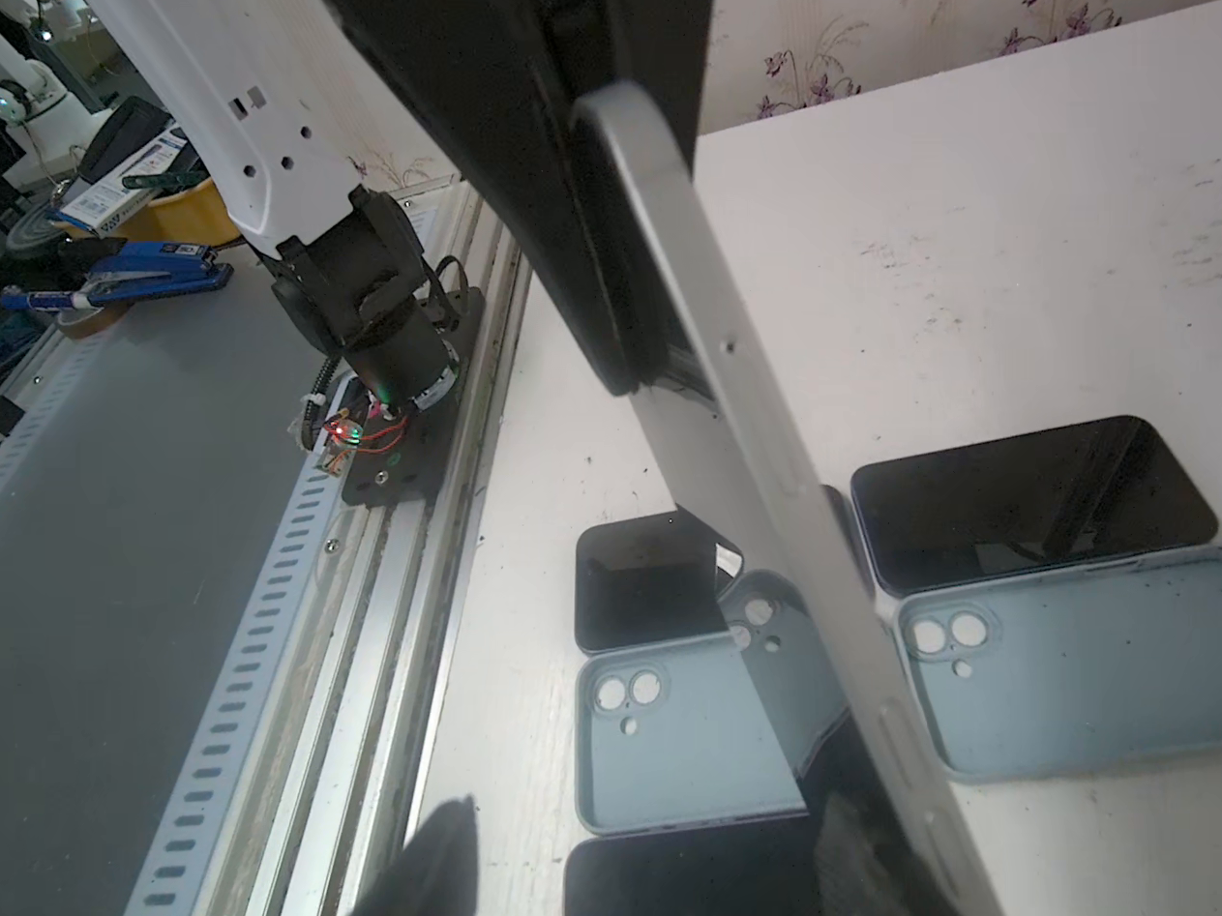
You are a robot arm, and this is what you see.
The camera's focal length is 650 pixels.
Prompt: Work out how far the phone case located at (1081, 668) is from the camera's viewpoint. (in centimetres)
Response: The camera is 27.1cm from the phone case located at (1081, 668).

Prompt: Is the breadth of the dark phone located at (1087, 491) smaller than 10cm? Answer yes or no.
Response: yes

